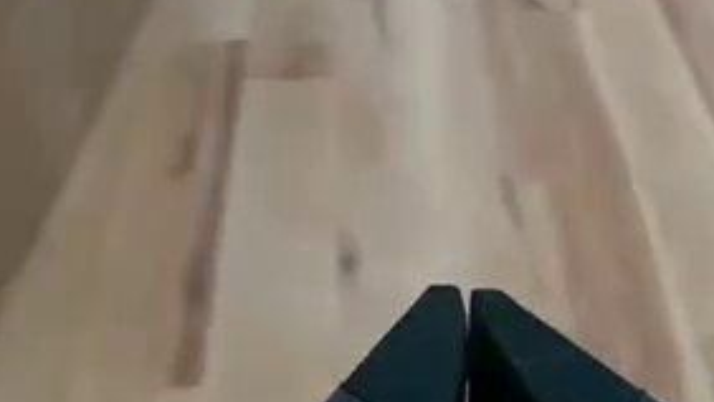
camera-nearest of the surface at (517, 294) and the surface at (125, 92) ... the surface at (517, 294)
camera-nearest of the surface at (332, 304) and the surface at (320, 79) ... the surface at (332, 304)
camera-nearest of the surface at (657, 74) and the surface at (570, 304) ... the surface at (570, 304)
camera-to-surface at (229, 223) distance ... 33 cm
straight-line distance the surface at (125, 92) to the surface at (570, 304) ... 22 cm
